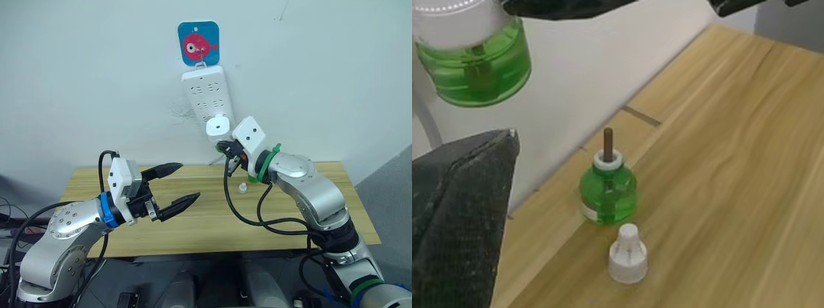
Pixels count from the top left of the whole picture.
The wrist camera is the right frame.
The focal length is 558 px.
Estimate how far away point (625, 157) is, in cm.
48.9
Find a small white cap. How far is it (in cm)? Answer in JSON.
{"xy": [625, 254], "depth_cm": 37.6}
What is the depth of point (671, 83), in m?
0.594
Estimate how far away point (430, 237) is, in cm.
6.6
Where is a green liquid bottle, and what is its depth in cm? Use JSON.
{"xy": [477, 68], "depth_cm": 21.4}
